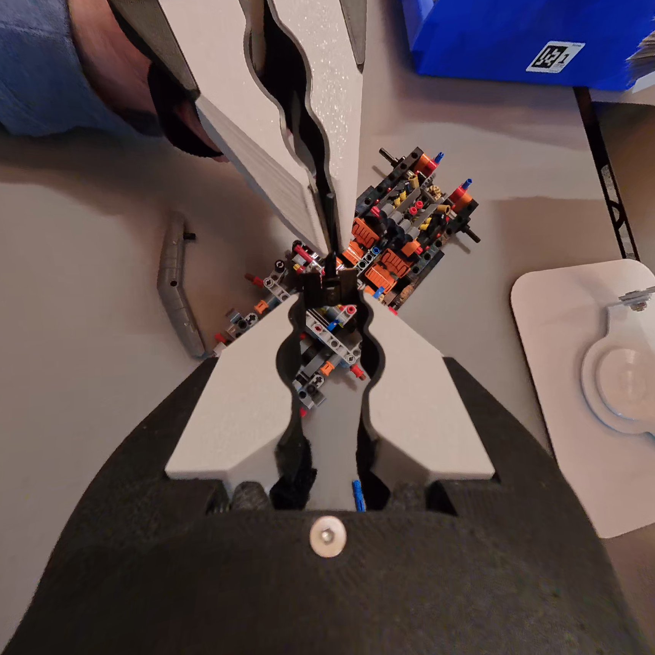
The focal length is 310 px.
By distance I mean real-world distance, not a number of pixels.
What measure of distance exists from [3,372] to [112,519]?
235mm

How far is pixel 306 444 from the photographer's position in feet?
0.747

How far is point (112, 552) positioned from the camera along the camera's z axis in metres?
0.051

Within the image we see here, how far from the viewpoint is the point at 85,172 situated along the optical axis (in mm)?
241

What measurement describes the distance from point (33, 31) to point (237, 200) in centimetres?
13.5

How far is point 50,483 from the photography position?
0.201 metres

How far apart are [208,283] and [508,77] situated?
373 millimetres

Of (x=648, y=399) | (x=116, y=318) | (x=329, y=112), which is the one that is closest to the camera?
(x=329, y=112)

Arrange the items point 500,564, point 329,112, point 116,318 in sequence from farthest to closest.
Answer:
point 116,318 → point 329,112 → point 500,564

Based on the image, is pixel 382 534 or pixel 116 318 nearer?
pixel 382 534

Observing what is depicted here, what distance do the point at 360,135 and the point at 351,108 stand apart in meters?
0.204

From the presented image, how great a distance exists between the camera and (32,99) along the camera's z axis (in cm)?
19.8

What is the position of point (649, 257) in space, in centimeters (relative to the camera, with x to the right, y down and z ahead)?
(33.1, -7.3, 31.1)

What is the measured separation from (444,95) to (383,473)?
1.236ft

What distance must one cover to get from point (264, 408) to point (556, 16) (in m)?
0.401

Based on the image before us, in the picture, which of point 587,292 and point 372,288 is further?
point 587,292

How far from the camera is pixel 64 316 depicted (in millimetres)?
220

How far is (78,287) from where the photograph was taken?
0.225 meters

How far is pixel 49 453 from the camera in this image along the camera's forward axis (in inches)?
8.03

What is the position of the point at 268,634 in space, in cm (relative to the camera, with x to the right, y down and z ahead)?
(-0.8, 4.0, 4.0)

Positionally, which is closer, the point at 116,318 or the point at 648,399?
the point at 116,318

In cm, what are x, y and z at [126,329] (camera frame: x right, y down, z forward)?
(-14.6, 0.1, 22.5)

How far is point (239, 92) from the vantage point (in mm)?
101
